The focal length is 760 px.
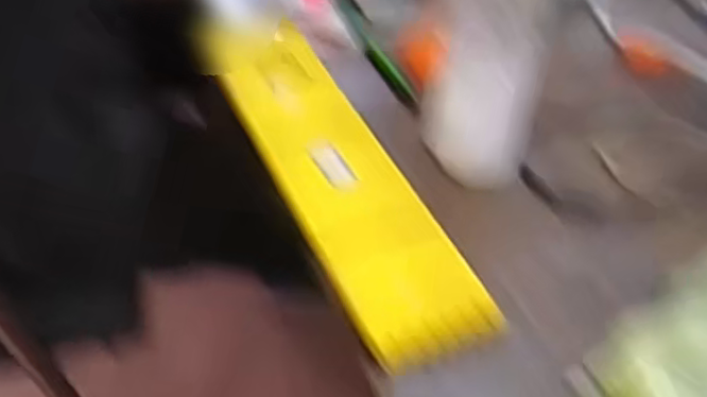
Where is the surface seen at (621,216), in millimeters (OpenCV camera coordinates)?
(181, 12, 510)

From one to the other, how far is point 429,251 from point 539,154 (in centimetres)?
16.4

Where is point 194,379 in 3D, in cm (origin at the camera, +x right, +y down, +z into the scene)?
(-24.5, 27.9, 116.5)

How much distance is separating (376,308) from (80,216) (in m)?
0.380

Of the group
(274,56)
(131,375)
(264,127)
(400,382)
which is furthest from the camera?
(131,375)

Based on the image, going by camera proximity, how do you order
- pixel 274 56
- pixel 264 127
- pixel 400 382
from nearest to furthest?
1. pixel 400 382
2. pixel 264 127
3. pixel 274 56

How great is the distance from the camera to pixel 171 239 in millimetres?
1216

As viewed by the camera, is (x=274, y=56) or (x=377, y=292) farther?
(x=274, y=56)

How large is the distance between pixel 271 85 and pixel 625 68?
1.047 feet

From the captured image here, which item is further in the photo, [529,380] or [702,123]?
[702,123]

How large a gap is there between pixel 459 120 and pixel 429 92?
0.127 ft

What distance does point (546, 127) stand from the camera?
0.608 m

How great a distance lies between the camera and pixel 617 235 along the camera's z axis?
0.505 metres

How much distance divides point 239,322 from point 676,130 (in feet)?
2.489

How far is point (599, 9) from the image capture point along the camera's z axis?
75.4cm

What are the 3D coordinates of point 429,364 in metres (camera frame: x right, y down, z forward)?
(0.044, 0.096, 0.436)

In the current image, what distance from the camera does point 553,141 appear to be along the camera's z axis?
59.5 cm

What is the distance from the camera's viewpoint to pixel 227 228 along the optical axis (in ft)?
3.973

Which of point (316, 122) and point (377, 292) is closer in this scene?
point (377, 292)

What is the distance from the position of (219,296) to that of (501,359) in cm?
81.0

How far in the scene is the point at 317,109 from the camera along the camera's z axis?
578 mm

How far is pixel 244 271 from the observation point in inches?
47.25

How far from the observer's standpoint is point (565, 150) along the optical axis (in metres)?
0.586
